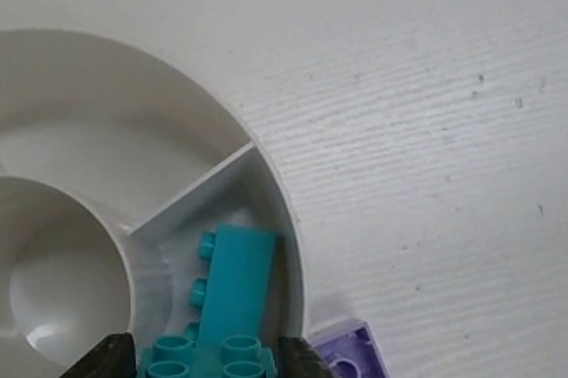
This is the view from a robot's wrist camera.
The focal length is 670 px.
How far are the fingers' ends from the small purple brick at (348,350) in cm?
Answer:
11.7 cm
